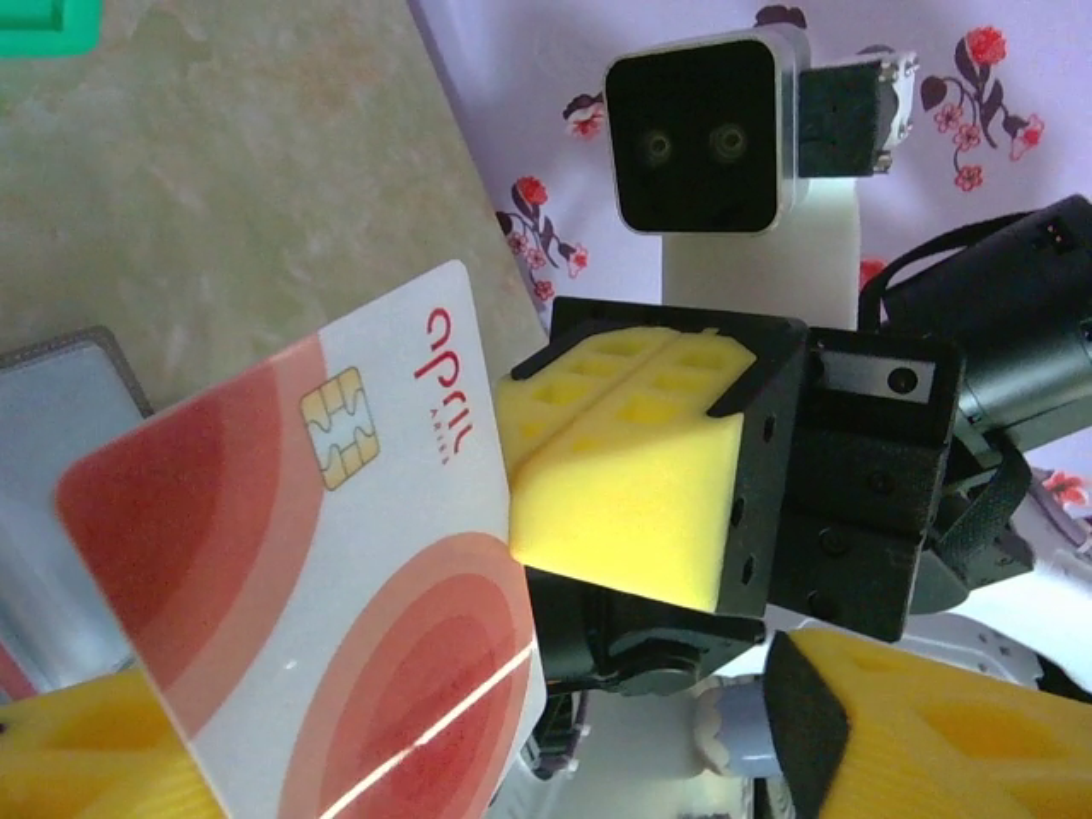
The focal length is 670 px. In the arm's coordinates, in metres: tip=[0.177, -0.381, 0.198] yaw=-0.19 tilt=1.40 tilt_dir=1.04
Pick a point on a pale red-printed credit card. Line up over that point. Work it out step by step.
Pale red-printed credit card: at (290, 538)
Going straight down, the gripper lands at: (493, 629)
Offset right in the picture ≈ -0.044 m
Offset up in the picture ≈ -0.006 m (as if seen from straight overhead; perspective puts the point's pixel above the landing spot)
Picture right, in the arm's axes = (cos(yaw), sin(yaw)) = (cos(-0.19), sin(-0.19)) = (0.982, -0.189)
Picture up, in the arm's axes = (-sin(yaw), cos(yaw)) = (0.189, 0.982)
Move = offset right · picture right + offset up · picture up = -0.044 · (0.982, -0.189) + (-0.006) · (0.189, 0.982) = (-0.044, 0.002) m
Goal = tip + move = (0.177, -0.381) + (-0.044, 0.002) = (0.133, -0.379) m
Length of the move = √((-0.044)² + 0.002²) = 0.044 m
Lined up already (within 0.02 m)? 0.044 ≥ 0.02, so no
